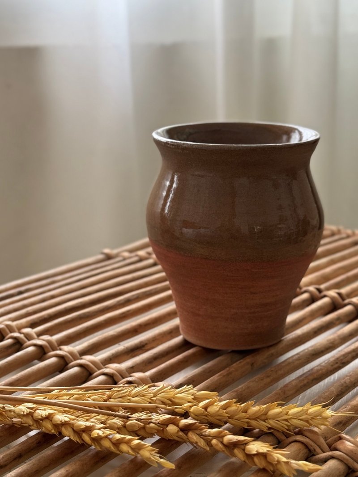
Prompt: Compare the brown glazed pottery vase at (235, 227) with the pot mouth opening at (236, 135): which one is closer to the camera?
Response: Going with the brown glazed pottery vase.

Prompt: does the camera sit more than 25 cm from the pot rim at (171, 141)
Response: yes

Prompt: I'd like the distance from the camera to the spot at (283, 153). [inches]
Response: Its depth is about 19.3 in.

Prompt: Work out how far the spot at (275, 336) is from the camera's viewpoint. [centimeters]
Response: Roughly 53.6 cm.

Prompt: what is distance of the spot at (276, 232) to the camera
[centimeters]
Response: Maybe 49.3 cm.

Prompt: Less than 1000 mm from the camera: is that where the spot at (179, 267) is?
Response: yes

